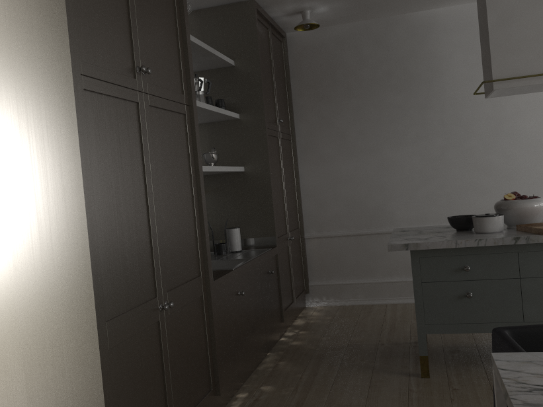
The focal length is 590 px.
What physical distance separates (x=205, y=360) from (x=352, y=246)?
8.38 feet

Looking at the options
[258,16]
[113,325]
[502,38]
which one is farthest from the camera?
[258,16]

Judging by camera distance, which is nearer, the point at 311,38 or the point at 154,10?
the point at 154,10

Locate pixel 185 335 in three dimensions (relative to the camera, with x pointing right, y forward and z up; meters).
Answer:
(-0.37, 2.50, -0.56)

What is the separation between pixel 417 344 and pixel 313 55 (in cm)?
257

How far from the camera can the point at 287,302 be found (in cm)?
439

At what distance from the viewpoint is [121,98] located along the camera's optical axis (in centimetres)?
210

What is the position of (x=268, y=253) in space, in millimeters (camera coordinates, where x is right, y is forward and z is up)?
(-23, 3843, -326)

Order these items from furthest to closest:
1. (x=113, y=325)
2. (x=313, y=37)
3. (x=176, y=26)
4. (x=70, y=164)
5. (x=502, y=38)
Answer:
1. (x=313, y=37)
2. (x=502, y=38)
3. (x=176, y=26)
4. (x=113, y=325)
5. (x=70, y=164)

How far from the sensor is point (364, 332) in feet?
13.5

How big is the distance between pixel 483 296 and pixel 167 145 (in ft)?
5.78

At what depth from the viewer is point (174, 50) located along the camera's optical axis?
2629 millimetres

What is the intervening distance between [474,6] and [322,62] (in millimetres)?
1270

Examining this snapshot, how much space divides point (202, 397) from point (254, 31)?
2.52 metres

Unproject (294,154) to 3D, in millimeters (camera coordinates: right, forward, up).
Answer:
(198, 5049, 418)

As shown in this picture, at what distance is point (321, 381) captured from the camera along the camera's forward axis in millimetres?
3182

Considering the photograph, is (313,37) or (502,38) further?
(313,37)

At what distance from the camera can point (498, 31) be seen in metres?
3.18

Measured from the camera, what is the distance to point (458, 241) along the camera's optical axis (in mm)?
2941

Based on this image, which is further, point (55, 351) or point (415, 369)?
point (415, 369)

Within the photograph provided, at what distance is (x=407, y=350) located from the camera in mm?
3610

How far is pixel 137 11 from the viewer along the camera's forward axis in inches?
89.5

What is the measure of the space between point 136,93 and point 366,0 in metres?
2.70
